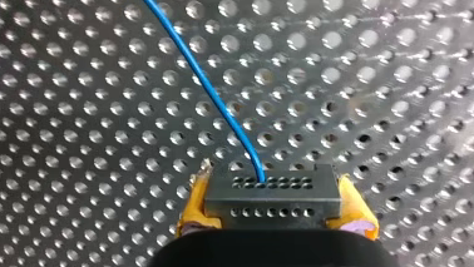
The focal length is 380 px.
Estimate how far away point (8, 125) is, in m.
0.276
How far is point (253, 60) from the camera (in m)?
0.226
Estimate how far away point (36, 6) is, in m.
0.242
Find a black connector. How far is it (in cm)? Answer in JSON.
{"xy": [272, 191], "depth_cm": 12.4}
